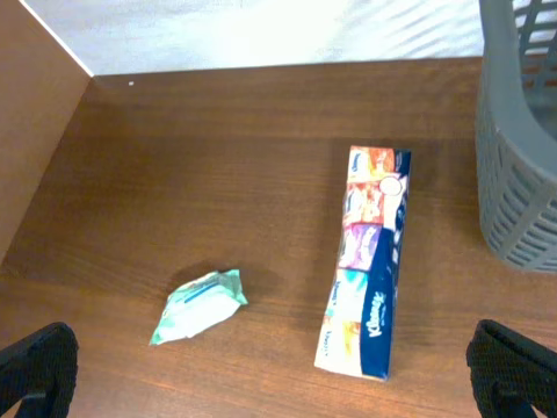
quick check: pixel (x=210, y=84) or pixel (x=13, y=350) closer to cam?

pixel (x=13, y=350)

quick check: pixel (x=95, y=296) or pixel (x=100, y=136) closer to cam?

pixel (x=95, y=296)

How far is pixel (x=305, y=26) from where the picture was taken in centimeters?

approximately 56.9 centimeters

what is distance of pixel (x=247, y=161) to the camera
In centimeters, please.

approximately 58.4 centimeters

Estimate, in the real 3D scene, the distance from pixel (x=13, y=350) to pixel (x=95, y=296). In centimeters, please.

approximately 54.3 centimeters

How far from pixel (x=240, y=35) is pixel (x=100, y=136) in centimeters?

approximately 31.9 centimeters

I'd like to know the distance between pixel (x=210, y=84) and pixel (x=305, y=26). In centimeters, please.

approximately 20.4 centimeters

